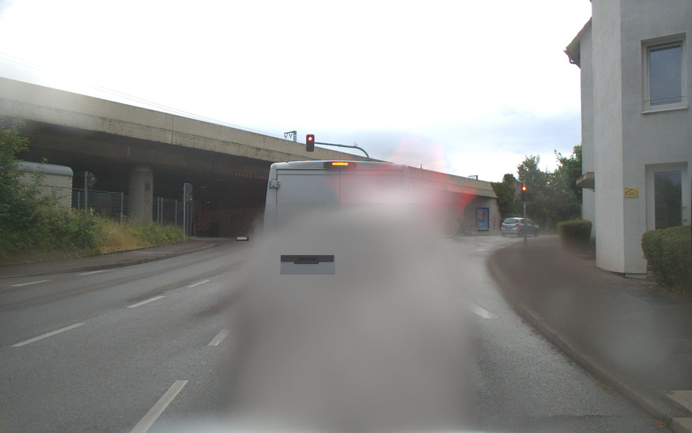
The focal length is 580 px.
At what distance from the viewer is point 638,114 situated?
44.0 feet

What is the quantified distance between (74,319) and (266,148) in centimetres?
3386

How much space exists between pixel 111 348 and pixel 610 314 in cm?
677

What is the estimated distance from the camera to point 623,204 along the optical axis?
13735 millimetres

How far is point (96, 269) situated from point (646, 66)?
16037mm

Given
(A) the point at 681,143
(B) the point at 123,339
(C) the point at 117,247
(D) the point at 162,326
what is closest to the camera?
(B) the point at 123,339

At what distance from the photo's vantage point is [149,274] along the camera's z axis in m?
16.1

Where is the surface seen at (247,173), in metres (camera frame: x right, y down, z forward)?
(-7.91, -2.84, 43.97)

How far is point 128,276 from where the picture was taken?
15.4 m

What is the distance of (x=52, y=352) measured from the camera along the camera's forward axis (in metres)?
6.65

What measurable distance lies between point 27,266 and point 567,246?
18.9 meters

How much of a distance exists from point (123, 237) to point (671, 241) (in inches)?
825

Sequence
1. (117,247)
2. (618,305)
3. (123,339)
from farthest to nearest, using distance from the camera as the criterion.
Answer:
1. (117,247)
2. (618,305)
3. (123,339)

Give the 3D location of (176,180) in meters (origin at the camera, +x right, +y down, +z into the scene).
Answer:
(-14.47, -2.57, 48.01)

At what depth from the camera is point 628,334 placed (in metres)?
7.00

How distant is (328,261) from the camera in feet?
25.3

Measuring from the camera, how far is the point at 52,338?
7407mm

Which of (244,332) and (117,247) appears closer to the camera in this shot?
(244,332)

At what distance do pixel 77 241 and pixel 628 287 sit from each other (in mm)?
17586

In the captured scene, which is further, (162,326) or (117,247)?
(117,247)

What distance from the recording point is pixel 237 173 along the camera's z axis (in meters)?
43.3

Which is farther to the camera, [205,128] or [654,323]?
[205,128]

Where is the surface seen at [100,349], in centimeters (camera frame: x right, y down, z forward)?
(-290, 150, 672)
